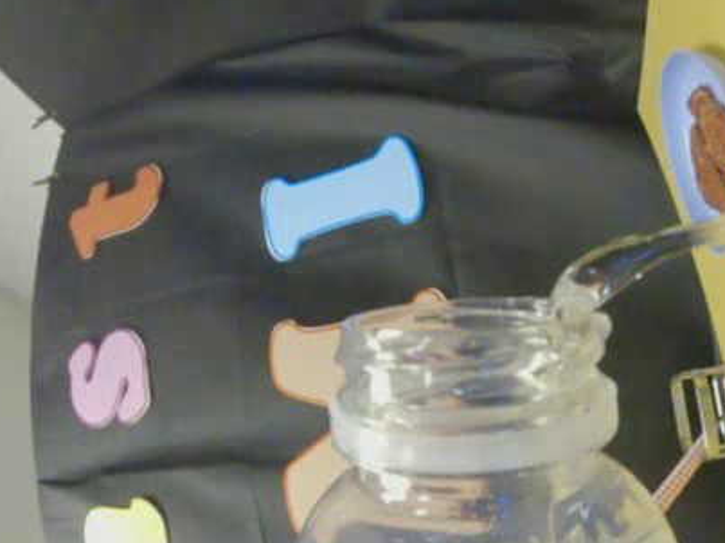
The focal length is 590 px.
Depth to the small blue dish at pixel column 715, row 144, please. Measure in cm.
About 42.3 centimetres.
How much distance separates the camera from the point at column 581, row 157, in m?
I'd estimate 0.833 metres.
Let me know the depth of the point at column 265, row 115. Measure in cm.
Somewhere near 111.8 centimetres.
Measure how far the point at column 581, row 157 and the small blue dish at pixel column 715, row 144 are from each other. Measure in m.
I'd say 0.418 metres.
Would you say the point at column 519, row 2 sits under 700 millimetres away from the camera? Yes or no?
No
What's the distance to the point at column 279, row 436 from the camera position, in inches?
Looks like 33.3 inches.
